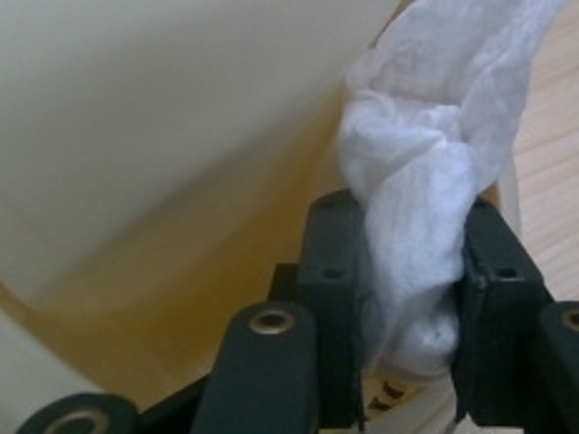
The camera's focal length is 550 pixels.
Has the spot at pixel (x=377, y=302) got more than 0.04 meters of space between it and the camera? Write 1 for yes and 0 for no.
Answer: 1
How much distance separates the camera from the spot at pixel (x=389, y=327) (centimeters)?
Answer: 8.6 centimeters
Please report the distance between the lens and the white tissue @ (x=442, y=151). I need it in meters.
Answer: 0.089 meters
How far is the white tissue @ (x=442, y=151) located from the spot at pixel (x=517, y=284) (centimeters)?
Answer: 2.6 centimeters
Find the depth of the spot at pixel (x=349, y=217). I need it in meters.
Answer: 0.093 meters
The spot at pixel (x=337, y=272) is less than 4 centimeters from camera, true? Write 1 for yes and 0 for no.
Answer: 0
